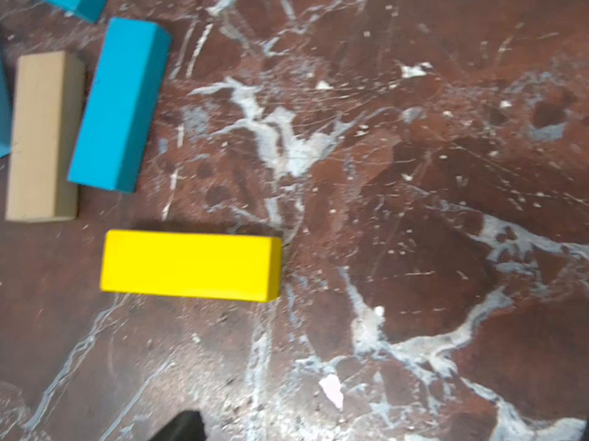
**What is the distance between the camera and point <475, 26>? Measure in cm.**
19.4

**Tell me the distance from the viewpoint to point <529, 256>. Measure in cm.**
17.8

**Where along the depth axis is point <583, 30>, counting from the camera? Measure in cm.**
17.4

